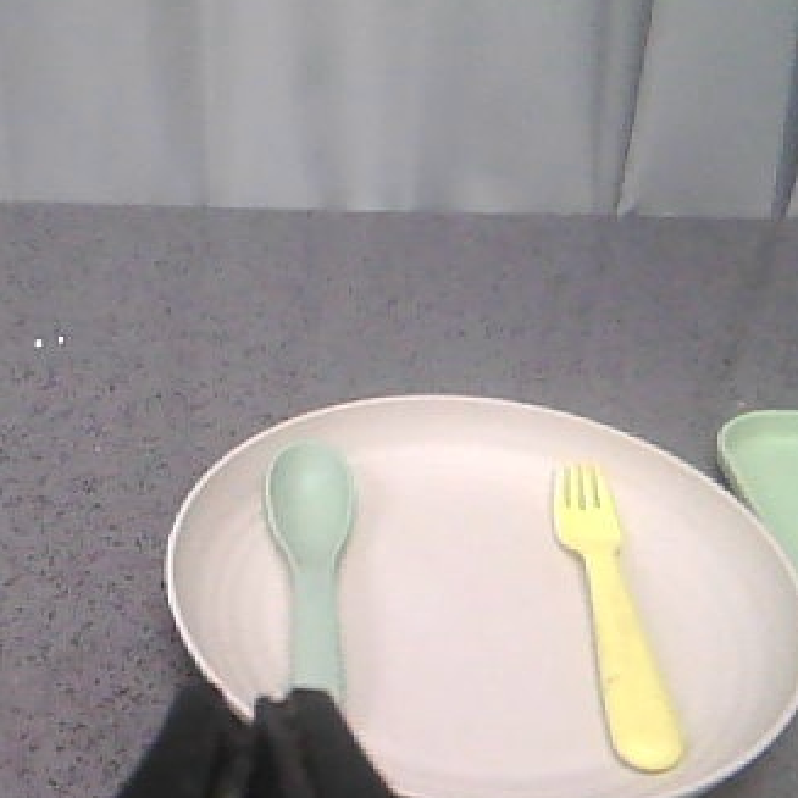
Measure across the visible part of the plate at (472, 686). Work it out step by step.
Real size ≈ 22.1 cm
Edge pixels: (214, 468), (768, 746)
Size in the image = √((768 - 214)² + (746 - 468)²) = 620 px
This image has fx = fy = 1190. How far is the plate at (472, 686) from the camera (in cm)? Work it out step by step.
Distance from the camera = focal length × real size / size in the image = 1190 × 22.1 / 620 = 42.4 cm
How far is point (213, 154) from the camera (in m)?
0.73
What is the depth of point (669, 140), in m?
0.73
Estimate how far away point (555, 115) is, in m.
0.72
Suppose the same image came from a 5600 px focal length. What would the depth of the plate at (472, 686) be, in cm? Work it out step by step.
Distance from the camera = focal length × real size / size in the image = 5600 × 22.1 / 620 = 199.6 cm
